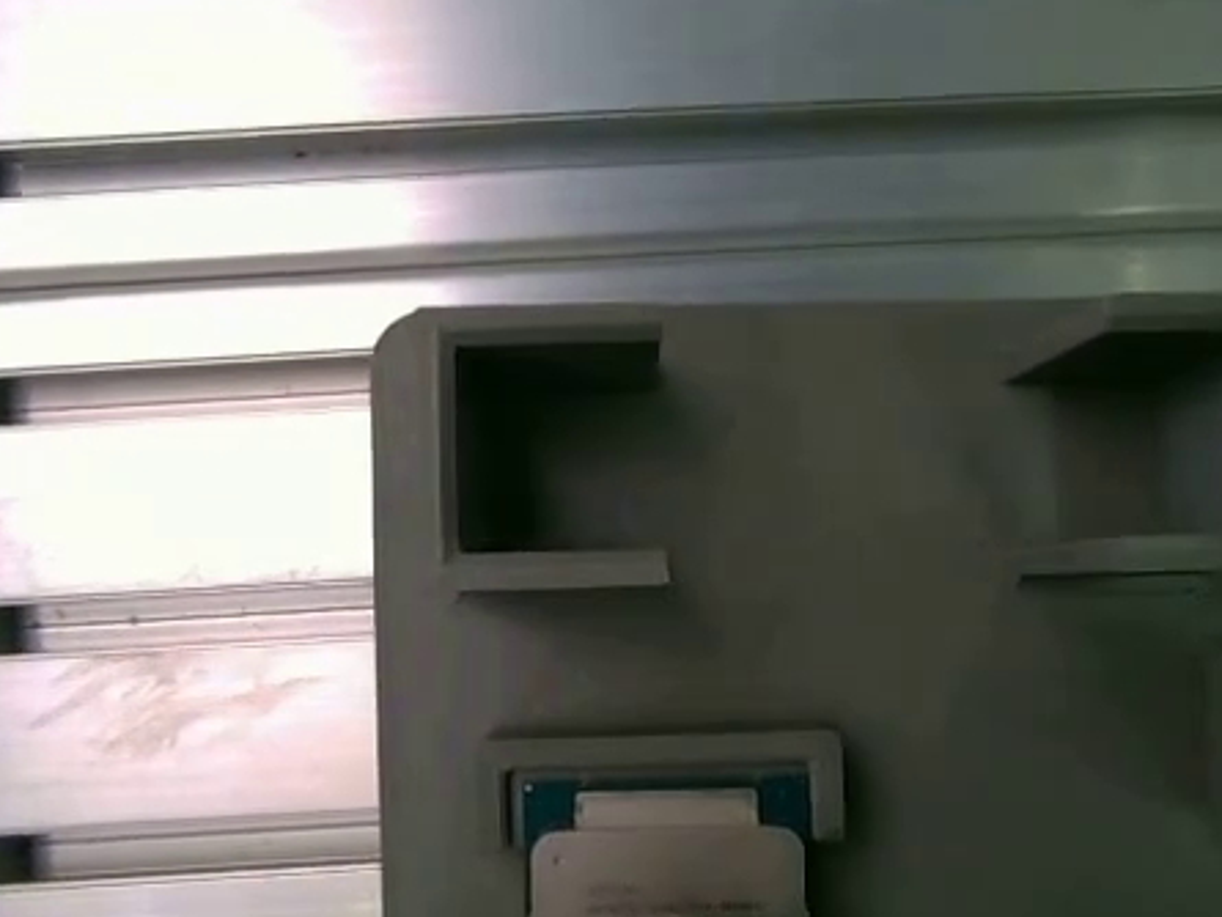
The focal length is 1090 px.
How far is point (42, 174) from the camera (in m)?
0.192
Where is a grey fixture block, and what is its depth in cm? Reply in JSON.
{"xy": [1190, 448], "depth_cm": 17.7}
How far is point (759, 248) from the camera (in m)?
0.192
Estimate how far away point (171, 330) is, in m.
0.190
